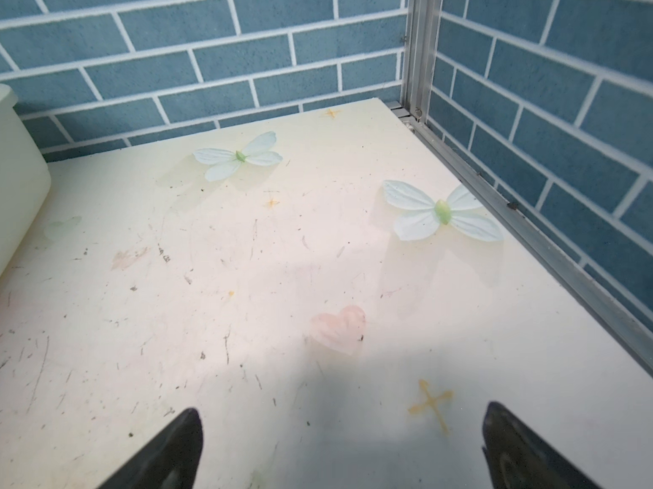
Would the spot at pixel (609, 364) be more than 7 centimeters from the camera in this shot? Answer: yep
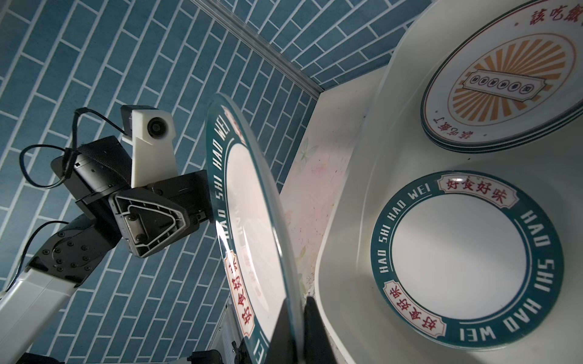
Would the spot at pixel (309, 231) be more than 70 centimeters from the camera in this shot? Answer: nope
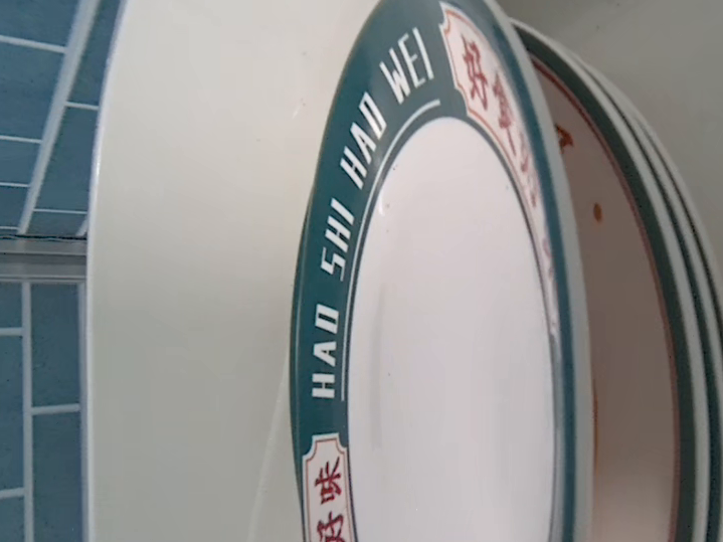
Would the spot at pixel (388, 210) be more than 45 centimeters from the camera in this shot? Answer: nope
